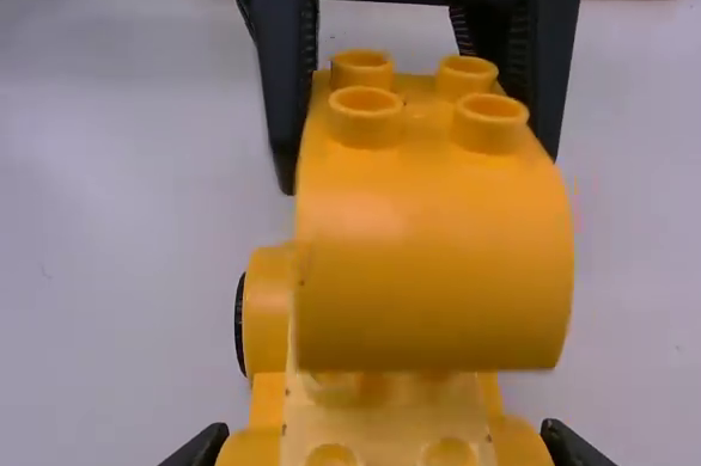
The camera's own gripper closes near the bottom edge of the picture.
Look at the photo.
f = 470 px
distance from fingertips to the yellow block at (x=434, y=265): 56mm
